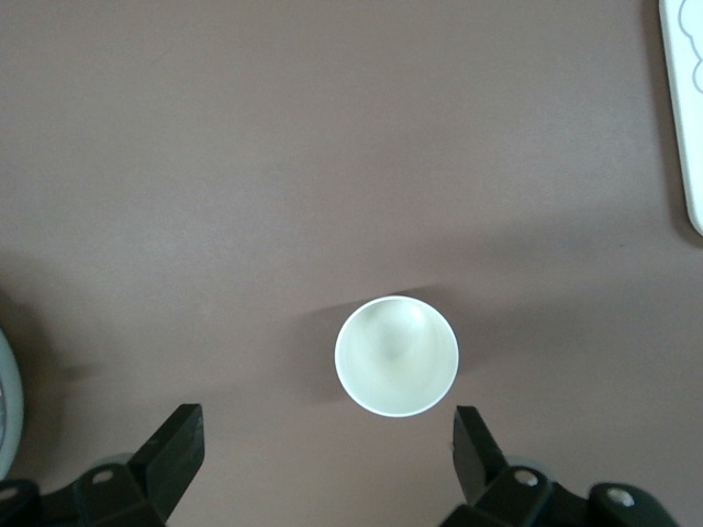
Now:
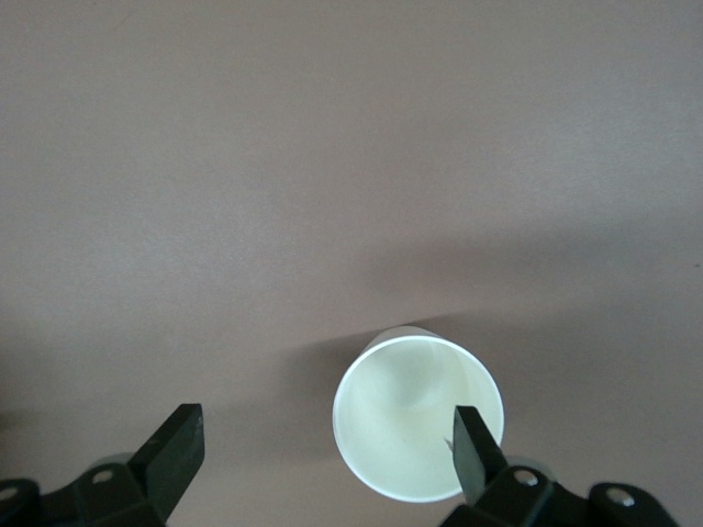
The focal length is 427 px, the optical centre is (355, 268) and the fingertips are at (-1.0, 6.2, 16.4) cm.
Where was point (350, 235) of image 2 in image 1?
[348, 224]
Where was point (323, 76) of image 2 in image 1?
[325, 95]
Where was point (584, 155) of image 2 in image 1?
[533, 159]
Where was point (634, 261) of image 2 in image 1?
[572, 243]
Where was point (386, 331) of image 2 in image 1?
[375, 298]
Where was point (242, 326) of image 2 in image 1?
[263, 296]
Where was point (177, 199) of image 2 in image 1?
[209, 196]
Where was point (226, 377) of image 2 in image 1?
[251, 337]
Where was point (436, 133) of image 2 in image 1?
[416, 141]
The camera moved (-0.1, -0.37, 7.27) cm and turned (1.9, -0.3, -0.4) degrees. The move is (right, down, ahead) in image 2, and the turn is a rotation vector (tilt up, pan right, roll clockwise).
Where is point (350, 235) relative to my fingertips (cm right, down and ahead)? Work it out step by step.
Match in image 1: (348, 224)
Lens distortion: small
Without the rotation = (348, 224) rotated by (-1.9, 0.3, 0.4) degrees = (351, 238)
Parallax in y = 238 - 235 = 3 px, too small to triangulate
Depth ≈ 27.3 cm
Right of the camera = (x - centre x) · depth / focal length = (350 - 355) · 27.3 / 427 = -0.3 cm
Down from the camera = (y - centre y) · depth / focal length = (235 - 268) · 27.3 / 427 = -2.1 cm
Offset = (right, down, depth) - fingertips = (-0.3, -2.1, 27.3) - (-1.0, 6.2, 16.4) = (0.7, -8.3, 10.9) cm
Would the fingertips close on that exact spot? no
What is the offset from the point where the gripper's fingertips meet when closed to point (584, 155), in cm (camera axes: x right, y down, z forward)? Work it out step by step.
Match in image 1: (533, 159)
Lens distortion: small
Without the rotation = (533, 159) rotated by (-1.9, 0.3, 0.4) degrees = (535, 175)
Parallax in x = 535 - 584 = -49 px
Pixels from centre = 535 - 355 = 180 px
Depth = (focal length · move right - pixels from centre · move ahead) / parallax = (427 · (-0.1) - 180 · 7.27) / (-49) = (-42.7 - 1308.6) / (-49) = -1351.3 / (-49) = 27.6 cm
Right of the camera ≈ 15.0 cm
Down from the camera ≈ -7.4 cm
Offset = (right, down, depth) - fingertips = (15.0, -7.4, 27.6) - (-1.0, 6.2, 16.4) = (16.0, -13.6, 11.2) cm
Would the fingertips close on that exact spot? no
